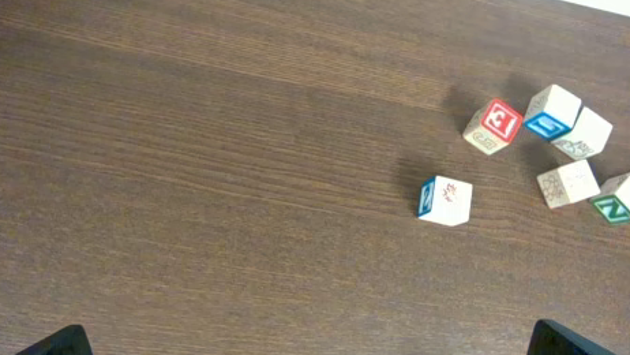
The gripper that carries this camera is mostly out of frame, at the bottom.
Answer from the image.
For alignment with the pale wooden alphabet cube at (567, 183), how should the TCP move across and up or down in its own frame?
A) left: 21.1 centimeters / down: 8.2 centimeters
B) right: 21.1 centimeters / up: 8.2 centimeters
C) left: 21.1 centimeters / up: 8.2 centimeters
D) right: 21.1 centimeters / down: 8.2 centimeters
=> D
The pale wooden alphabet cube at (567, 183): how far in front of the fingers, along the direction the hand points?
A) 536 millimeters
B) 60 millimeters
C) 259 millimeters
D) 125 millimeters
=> C
